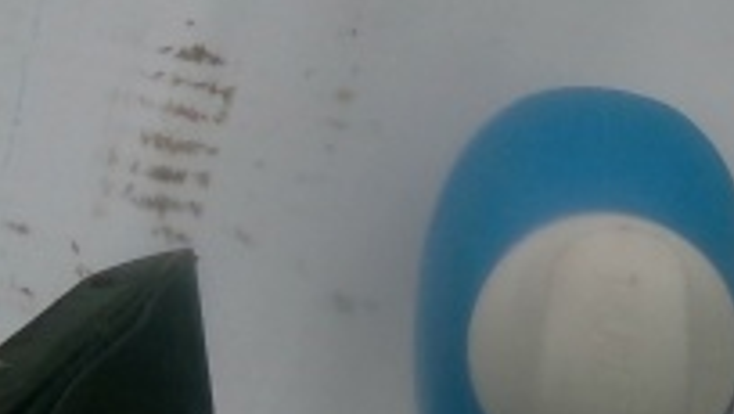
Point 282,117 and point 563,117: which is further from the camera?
point 282,117
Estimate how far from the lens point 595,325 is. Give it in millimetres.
about 87mm
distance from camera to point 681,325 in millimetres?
about 85mm
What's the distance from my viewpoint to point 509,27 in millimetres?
about 275mm
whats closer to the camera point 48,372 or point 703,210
point 48,372
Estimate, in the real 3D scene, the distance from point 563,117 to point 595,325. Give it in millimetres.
about 44mm
